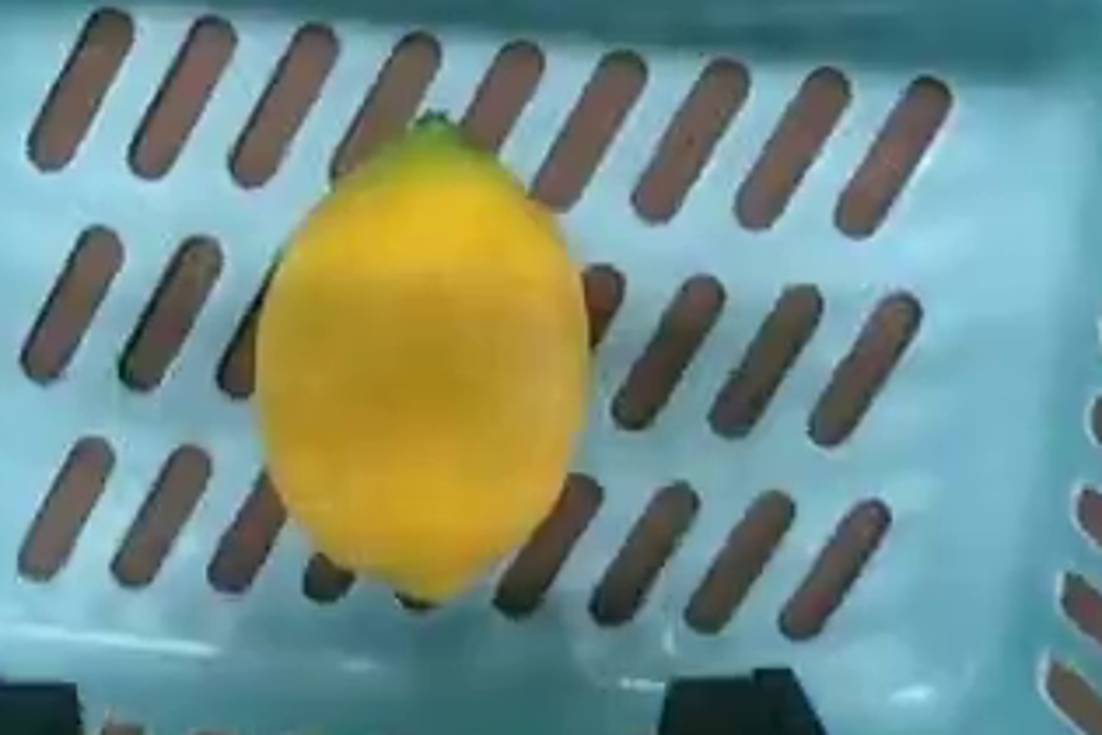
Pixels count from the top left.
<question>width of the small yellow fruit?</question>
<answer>around 72 mm</answer>
